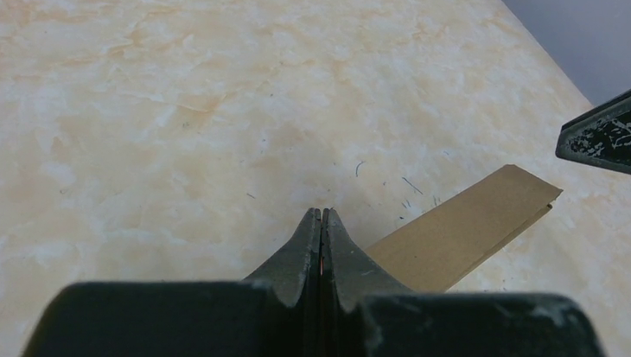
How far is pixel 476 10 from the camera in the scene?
22.27 inches

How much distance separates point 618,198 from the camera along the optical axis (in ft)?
1.427

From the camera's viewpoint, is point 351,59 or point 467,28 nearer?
point 351,59

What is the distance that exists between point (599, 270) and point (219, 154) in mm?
386

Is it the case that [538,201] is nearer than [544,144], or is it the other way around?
[538,201]

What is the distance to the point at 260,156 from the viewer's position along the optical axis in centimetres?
31.8

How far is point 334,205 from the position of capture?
31.6 centimetres

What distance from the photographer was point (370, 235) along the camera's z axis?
31.2cm

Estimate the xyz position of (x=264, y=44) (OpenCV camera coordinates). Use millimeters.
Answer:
(-54, -140, 388)

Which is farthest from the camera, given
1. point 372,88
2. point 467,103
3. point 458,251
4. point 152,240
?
point 467,103

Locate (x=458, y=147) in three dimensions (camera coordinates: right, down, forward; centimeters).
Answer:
(15.4, -3.4, 39.8)

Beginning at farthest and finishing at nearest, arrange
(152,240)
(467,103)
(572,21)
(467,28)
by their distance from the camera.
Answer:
(572,21)
(467,28)
(467,103)
(152,240)

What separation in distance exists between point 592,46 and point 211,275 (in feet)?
2.130

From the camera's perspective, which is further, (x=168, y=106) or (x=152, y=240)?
(x=168, y=106)

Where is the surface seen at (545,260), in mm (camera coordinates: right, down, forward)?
(222, 79, 355)

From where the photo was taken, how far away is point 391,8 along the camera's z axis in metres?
0.497

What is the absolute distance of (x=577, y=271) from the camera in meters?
0.359

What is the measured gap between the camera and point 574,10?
1.882 feet

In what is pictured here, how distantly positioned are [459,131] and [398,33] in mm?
157

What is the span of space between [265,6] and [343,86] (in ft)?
0.438

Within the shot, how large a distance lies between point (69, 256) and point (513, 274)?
1.152 feet

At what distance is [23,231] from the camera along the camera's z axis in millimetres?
239

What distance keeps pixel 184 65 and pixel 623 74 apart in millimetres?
613
